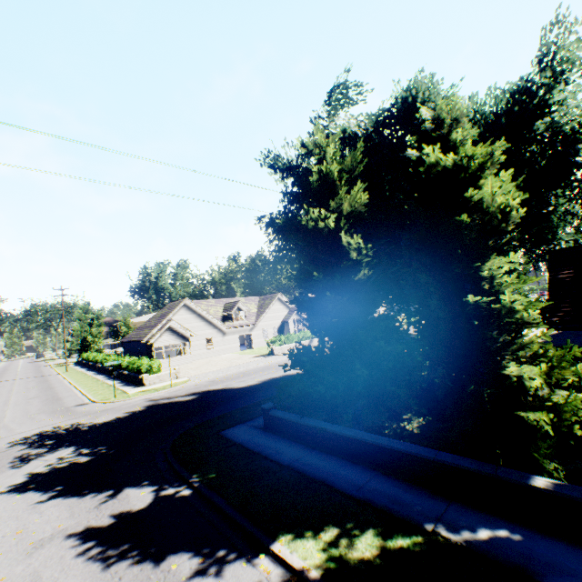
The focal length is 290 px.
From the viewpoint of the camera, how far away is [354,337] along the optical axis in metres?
9.66

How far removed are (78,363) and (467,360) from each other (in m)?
62.0

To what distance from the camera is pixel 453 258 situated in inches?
278

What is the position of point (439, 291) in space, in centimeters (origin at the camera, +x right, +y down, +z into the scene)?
(363, 1, 711)

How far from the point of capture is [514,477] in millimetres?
5488

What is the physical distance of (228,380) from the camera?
70.2 ft

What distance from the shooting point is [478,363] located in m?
7.21

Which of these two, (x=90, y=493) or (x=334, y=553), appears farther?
(x=90, y=493)

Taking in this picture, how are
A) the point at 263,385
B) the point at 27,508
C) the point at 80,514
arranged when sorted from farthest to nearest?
the point at 263,385
the point at 27,508
the point at 80,514

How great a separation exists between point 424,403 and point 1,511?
11671mm

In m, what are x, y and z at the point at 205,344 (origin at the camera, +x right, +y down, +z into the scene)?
(-10.93, 6.76, 37.00)

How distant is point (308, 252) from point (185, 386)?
16316 millimetres

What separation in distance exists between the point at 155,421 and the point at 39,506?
19.9ft

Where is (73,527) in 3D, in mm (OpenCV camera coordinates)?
(-5148, 5600, 6879)

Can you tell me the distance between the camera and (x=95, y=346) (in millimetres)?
52844

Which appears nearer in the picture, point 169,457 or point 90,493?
point 90,493

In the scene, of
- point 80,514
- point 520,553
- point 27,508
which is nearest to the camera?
point 520,553

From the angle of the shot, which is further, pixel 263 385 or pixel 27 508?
pixel 263 385

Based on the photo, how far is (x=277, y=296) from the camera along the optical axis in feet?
149

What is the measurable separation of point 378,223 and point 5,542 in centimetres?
1573

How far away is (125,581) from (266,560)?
2.54 m

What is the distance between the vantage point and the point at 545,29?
8.69m

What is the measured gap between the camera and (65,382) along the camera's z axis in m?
31.3
